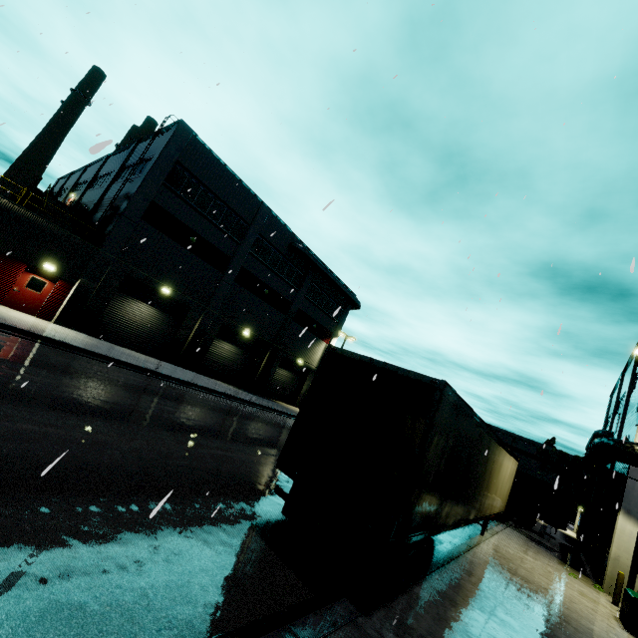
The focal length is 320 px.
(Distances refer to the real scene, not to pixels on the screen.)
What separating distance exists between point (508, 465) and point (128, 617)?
1519 cm

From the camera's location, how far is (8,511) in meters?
4.11

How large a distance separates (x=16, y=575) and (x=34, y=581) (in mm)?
188

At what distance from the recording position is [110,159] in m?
30.7

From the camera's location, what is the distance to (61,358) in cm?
1260

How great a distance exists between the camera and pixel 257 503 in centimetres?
761

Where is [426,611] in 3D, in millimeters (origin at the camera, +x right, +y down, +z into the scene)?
(1915, 5227, 5699)

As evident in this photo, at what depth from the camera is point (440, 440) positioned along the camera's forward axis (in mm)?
6012

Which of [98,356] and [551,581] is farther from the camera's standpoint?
[98,356]

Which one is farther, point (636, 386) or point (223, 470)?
point (636, 386)

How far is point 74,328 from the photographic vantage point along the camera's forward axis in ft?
62.3

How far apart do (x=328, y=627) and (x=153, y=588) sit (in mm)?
2304

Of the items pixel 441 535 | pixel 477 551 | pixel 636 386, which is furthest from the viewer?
pixel 636 386

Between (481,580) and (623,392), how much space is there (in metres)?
26.9

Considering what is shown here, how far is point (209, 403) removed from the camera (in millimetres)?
17125

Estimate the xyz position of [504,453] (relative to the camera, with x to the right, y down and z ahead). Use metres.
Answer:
(7.27, 5.24, 12.47)

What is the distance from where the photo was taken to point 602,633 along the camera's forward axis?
8594mm

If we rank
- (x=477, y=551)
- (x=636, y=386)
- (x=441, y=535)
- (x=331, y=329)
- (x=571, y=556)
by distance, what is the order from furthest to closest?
(x=331, y=329) → (x=636, y=386) → (x=571, y=556) → (x=441, y=535) → (x=477, y=551)

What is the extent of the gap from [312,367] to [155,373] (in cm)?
2037

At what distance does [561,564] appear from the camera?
15.3 m

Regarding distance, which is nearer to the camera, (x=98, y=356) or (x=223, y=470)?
(x=223, y=470)

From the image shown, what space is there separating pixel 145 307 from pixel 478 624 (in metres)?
22.9

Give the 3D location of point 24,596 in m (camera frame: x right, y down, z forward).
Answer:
(-2.93, 2.76, 3.17)
